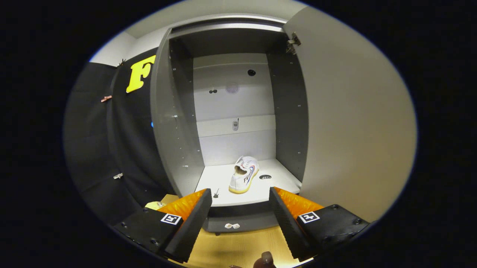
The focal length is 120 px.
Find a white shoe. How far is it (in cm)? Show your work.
Pixel: (246, 168)
Opposite edges: (234, 172), (253, 177)
Size in the image = √((253 - 234)² + (177 - 172)²) = 20 px
Real size ≈ 6.3 cm
Depth = focal length · real size / size in the image = 120 · 6.3 / 20 = 37.8 cm
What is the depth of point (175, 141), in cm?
27.9
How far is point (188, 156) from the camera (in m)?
0.351
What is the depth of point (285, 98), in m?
0.395
